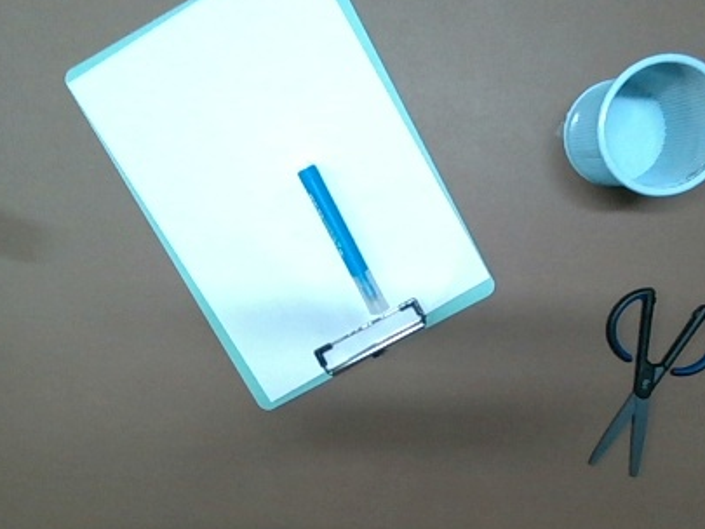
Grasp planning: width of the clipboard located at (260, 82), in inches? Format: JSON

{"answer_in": 8.7}

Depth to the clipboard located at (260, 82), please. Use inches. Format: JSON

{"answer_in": 20.5}

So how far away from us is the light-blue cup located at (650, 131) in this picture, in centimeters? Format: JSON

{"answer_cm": 52.6}

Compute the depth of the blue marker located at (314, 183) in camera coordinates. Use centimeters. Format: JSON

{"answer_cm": 52.4}

